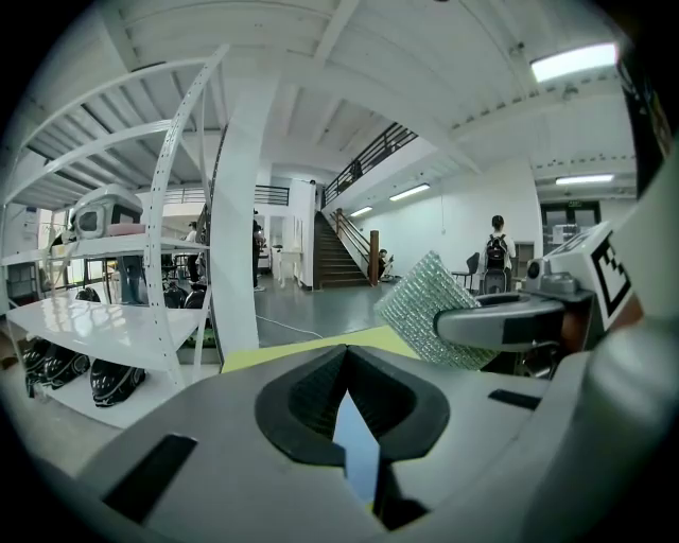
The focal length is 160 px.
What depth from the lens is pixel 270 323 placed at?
62.05 inches

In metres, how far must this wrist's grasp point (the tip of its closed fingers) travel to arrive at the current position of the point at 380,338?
0.51

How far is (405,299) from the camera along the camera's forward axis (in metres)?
0.14

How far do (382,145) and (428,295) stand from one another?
4719mm

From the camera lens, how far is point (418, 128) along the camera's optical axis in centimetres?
153.9

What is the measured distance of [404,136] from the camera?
285.6 centimetres

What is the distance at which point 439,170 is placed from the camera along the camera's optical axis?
2816 millimetres

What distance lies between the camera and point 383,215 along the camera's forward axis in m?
4.70

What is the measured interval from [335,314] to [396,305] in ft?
6.33

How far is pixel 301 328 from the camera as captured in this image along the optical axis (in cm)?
157.2

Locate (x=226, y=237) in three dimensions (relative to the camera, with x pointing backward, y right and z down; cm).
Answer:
(-77.9, -66.5, -18.4)

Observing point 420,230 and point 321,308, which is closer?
point 321,308

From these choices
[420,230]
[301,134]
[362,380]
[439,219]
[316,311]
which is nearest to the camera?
[362,380]

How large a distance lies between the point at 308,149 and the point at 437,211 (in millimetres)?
4983

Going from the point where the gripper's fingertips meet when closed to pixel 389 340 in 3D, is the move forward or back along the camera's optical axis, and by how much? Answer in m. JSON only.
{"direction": "forward", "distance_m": 0.435}

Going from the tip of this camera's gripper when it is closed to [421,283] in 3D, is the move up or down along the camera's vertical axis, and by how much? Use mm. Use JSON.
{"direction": "up", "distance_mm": 41}

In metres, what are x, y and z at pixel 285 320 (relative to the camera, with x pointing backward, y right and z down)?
(-1.715, -0.659, 0.589)

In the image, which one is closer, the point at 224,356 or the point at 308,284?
the point at 224,356

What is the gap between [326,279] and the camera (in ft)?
10.87

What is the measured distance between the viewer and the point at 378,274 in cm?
393.1

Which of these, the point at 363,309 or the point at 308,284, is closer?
the point at 363,309

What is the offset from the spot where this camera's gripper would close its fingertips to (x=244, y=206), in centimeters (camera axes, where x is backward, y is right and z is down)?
(-72.4, -60.3, -43.3)

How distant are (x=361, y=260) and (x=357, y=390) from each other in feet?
13.83

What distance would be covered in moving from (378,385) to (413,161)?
3278 millimetres

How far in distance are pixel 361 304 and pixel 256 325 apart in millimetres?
1602

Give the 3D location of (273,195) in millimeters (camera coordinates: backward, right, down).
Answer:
(-5560, -2723, -2853)

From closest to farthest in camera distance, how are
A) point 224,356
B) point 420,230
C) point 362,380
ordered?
point 362,380, point 224,356, point 420,230
